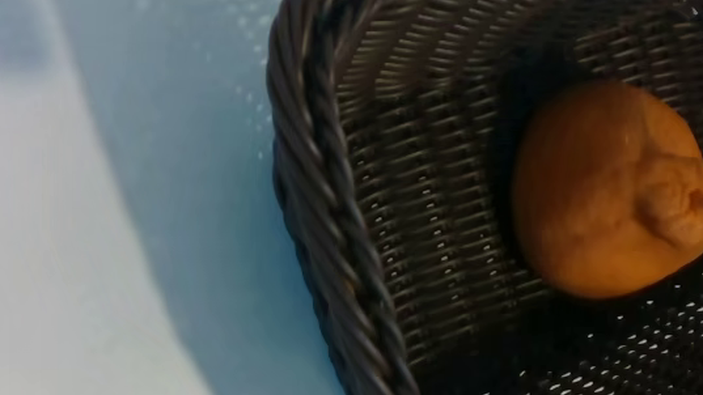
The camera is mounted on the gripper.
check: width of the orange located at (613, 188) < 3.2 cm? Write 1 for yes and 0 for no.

0

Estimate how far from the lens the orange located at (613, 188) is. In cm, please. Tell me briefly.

About 25.3 cm.

